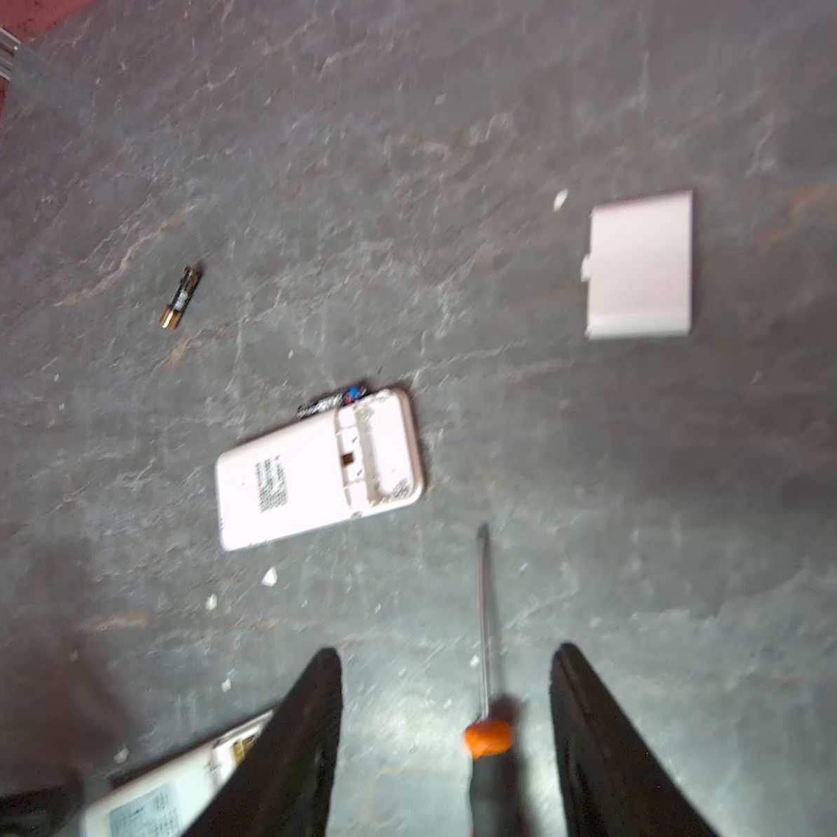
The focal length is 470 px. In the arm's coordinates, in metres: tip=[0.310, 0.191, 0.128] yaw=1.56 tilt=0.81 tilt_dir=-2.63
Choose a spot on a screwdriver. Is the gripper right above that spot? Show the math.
Screwdriver: pixel (496, 809)
Going straight down, the gripper lands at: (566, 592)
Error right in the image ≈ -0.030 m
Error up in the image ≈ -0.077 m
Image right, in the arm's axes = (cos(yaw), sin(yaw)) = (cos(1.56), sin(1.56)) = (0.011, 1.000)
Image up, in the arm's axes = (-sin(yaw), cos(yaw)) = (-1.000, 0.011)
Move = error right · image right + error up · image up = -0.030 · (0.011, 1.000) + (-0.077) · (-1.000, 0.011) = (0.077, -0.031) m
Goal = tip + move = (0.310, 0.191) + (0.077, -0.031) = (0.387, 0.160) m
Length of the move = √(0.077² + (-0.031)²) = 0.083 m
Lined up (within 0.02 m)? 0.083 ≥ 0.02, so no
